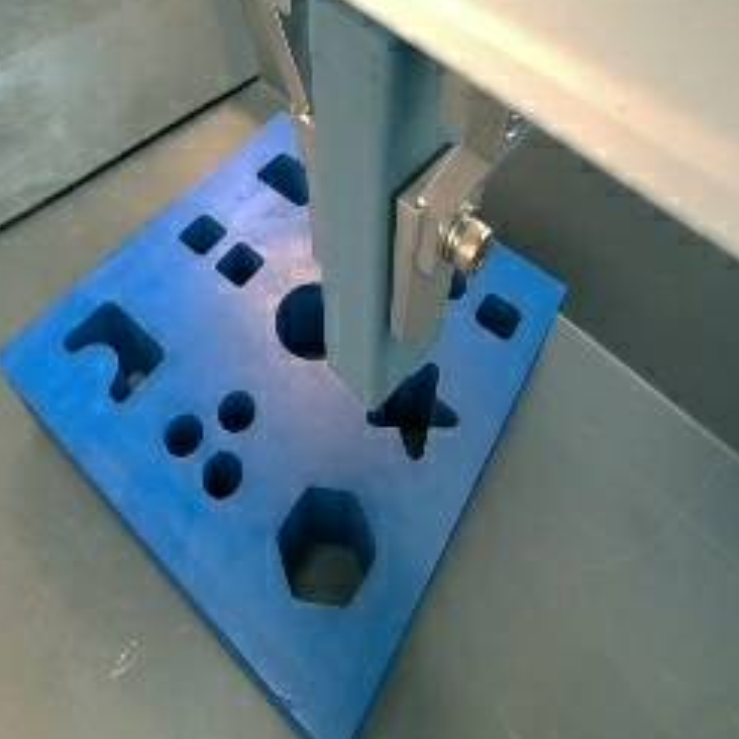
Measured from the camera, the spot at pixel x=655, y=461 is 29.5 cm away.
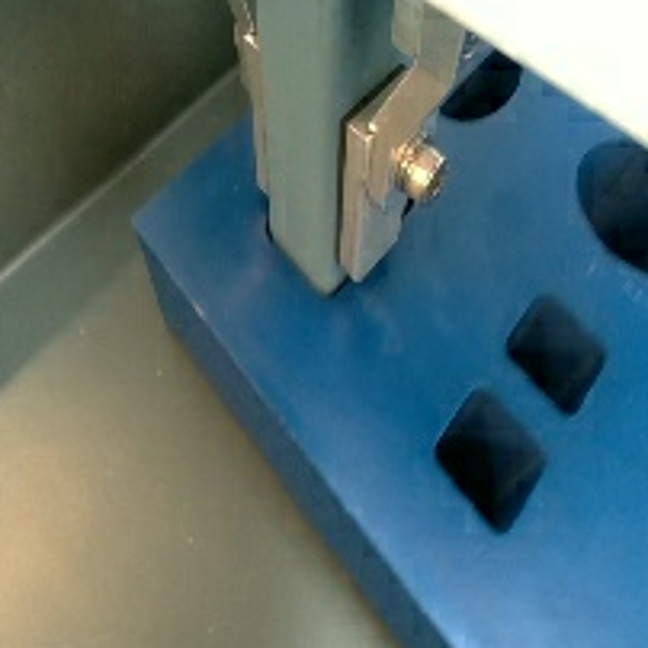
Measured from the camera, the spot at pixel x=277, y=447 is 15.1 cm away.
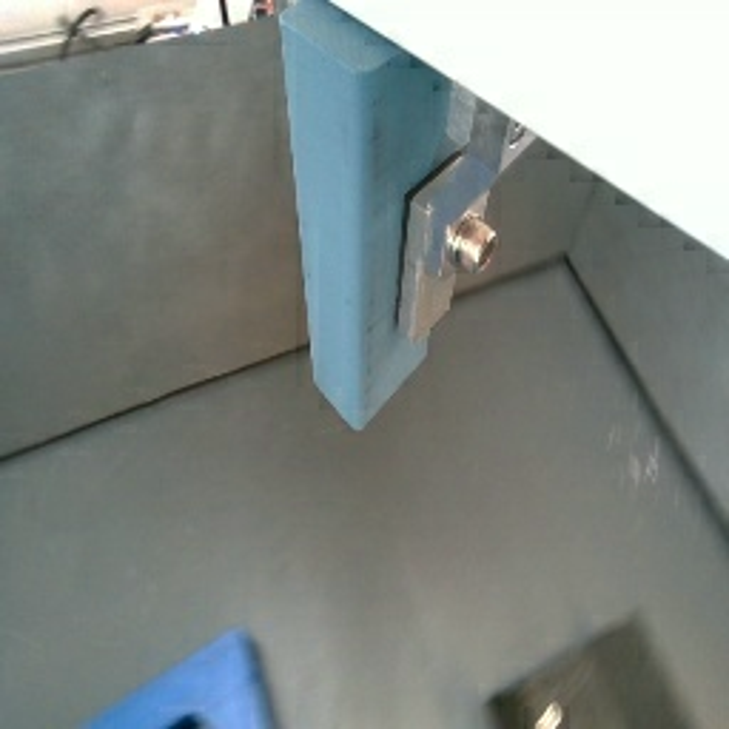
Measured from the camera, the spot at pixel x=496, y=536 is 35.1 cm away.
